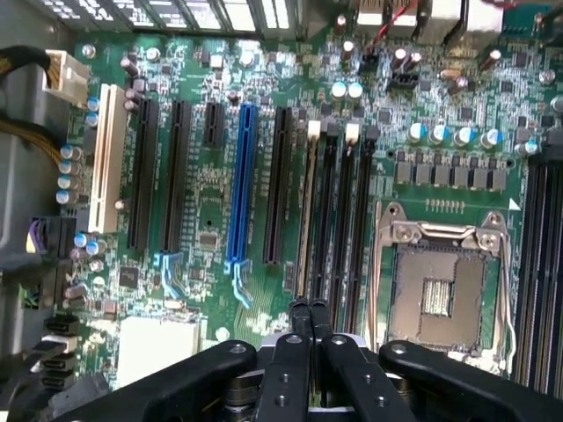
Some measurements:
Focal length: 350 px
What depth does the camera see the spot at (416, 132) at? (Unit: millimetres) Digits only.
190
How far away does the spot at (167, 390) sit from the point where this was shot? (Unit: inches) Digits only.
3.2
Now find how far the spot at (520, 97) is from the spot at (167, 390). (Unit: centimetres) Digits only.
22.5
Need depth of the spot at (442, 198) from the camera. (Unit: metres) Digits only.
0.196
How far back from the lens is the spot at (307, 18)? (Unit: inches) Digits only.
7.6
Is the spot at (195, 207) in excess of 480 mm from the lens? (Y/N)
N
